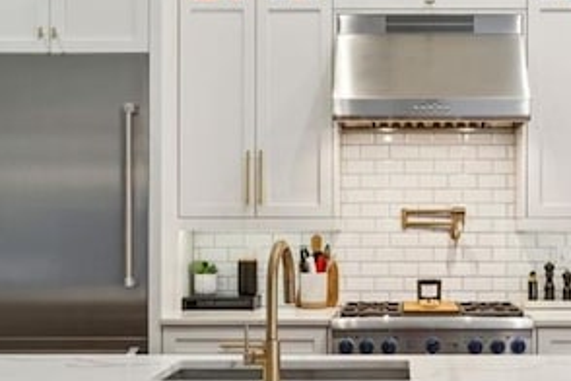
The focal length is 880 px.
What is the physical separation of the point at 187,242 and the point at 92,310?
2.37 feet

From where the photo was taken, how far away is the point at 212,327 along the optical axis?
4197 millimetres

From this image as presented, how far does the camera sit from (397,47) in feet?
14.2

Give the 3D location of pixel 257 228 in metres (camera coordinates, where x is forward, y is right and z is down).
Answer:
(4.52, -0.14, 0.19)

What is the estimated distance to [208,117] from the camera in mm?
4526

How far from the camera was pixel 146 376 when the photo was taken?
2.63m

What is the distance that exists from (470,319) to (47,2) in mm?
2509

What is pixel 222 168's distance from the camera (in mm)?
4516

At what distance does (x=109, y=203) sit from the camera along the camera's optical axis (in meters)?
4.28

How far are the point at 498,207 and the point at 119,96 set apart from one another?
2.03 metres

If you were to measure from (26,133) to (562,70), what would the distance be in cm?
263

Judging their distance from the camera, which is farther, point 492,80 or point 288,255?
point 492,80

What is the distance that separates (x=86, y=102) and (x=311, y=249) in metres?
1.38

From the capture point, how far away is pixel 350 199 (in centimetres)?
477

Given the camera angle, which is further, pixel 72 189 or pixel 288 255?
pixel 72 189

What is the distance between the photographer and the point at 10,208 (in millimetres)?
4341

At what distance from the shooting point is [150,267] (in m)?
4.23

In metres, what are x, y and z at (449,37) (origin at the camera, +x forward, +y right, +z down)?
(4.30, 0.81, -0.76)

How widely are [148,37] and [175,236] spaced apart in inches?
38.6

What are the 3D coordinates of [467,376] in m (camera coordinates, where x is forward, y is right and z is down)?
(2.50, 0.53, 0.54)

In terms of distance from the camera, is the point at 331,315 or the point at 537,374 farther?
the point at 331,315
